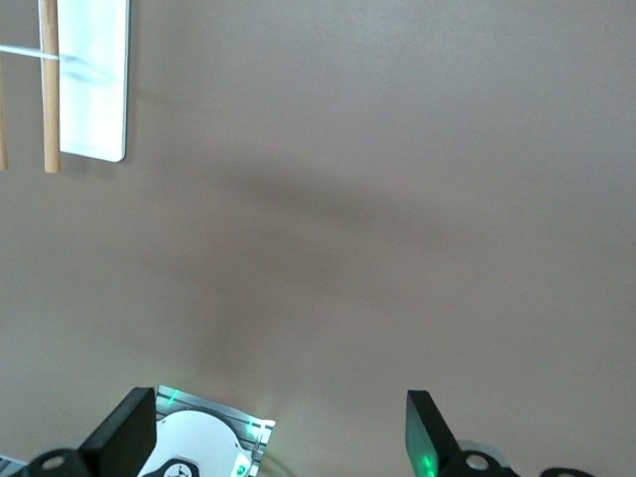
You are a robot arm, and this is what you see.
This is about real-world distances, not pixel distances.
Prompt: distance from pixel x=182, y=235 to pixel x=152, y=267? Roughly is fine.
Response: 7 cm

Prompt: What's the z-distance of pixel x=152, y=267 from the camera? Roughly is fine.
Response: 60 cm

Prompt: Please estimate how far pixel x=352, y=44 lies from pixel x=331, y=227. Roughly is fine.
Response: 22 cm

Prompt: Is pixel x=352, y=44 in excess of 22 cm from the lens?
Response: Yes

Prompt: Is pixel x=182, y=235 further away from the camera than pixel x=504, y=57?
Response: Yes

